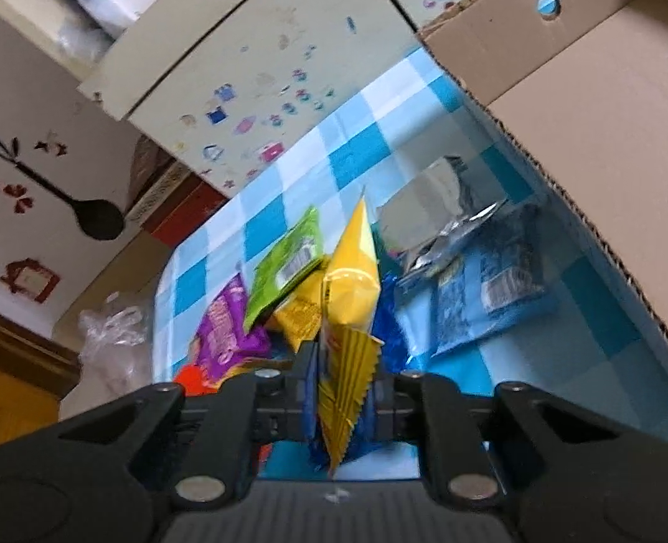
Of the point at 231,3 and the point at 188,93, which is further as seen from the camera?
the point at 188,93

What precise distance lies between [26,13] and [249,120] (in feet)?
0.829

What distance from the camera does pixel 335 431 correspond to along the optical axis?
12.1 cm

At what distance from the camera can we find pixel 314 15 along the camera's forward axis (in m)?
0.364

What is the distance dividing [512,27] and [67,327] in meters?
1.390

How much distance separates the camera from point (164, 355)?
0.430 m

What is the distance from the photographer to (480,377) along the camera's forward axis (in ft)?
0.731

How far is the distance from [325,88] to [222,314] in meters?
0.234

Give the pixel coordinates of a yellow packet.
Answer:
(348,317)

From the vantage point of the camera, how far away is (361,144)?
38.3cm

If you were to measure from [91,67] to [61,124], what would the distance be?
59.9cm

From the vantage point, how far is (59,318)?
47.93 inches

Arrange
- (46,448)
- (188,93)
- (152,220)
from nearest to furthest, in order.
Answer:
(46,448), (188,93), (152,220)

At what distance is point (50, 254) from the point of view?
105.7 centimetres

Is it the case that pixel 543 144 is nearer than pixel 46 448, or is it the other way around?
pixel 46 448

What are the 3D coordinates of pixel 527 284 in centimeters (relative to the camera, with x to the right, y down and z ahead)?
(9.2, 0.7, 20.8)

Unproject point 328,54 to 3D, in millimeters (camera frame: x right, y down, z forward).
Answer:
(-5, -199, 394)

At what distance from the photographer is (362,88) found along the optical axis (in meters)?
0.425
